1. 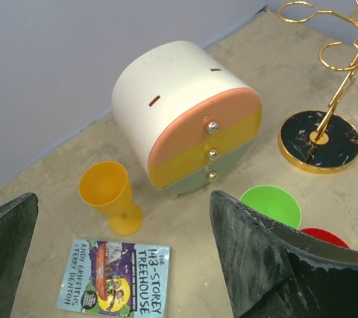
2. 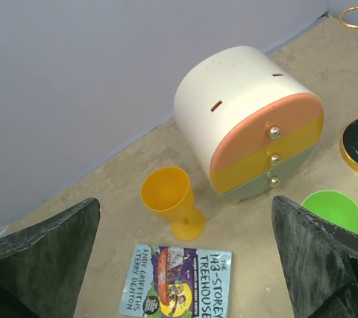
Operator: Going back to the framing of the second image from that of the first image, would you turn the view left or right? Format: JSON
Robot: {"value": "left"}
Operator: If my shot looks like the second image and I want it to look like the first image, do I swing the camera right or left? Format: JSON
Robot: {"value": "right"}
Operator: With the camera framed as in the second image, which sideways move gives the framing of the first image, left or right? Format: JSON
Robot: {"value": "right"}
